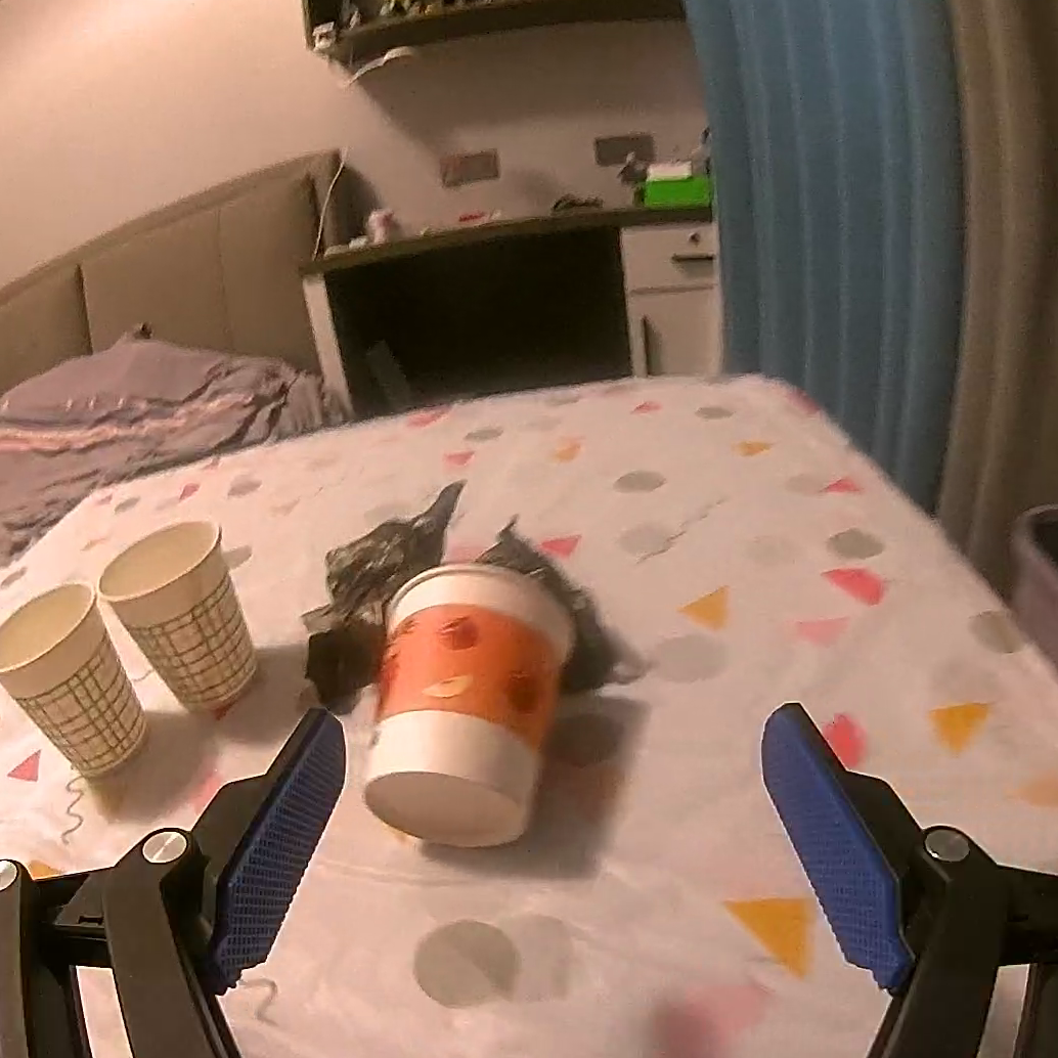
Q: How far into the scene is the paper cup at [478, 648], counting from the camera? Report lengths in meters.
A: The depth is 0.203 meters.
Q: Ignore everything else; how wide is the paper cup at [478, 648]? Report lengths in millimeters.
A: I'd say 58 millimeters.
